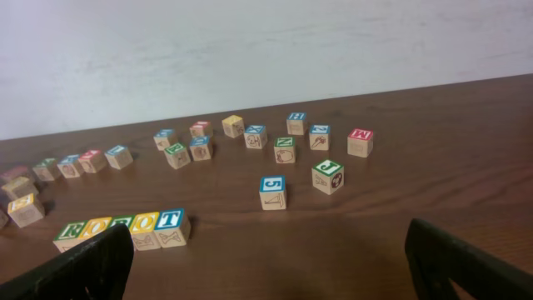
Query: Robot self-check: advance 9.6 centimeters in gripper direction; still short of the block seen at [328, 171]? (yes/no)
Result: Yes
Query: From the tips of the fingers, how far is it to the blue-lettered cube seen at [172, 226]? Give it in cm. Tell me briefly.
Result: About 23.2 centimeters.
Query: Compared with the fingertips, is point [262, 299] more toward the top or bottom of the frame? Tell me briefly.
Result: Point [262, 299] is nearer the bottom of the frame than the fingertips.
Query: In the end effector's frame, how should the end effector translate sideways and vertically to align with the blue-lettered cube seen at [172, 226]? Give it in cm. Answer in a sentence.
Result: Shift 10.2 centimeters to the left and 13.0 centimeters down.
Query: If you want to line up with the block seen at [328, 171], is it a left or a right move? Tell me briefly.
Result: Right, as far as I can tell.
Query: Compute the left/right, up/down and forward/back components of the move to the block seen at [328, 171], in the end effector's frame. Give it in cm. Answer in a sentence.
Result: Measured from the fingertips in the tool frame, the block seen at [328, 171] lies 8.0 centimeters to the right, 9.5 centimeters down and 22.6 centimeters forward.
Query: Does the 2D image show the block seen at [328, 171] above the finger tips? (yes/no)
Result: Yes.
